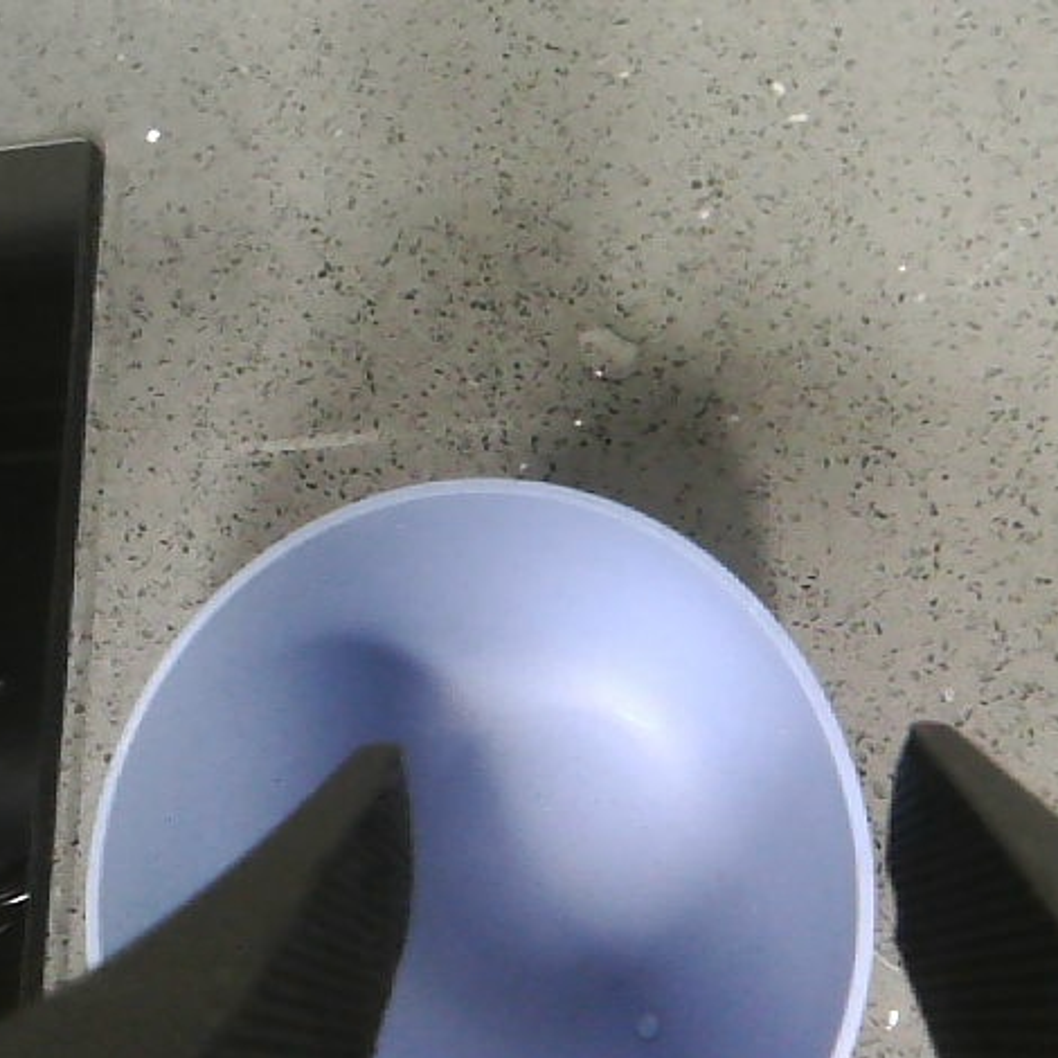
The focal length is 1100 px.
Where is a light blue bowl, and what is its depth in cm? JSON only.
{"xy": [644, 856], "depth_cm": 25.8}
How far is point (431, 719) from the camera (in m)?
0.273
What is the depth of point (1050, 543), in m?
0.269
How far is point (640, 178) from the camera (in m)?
0.306
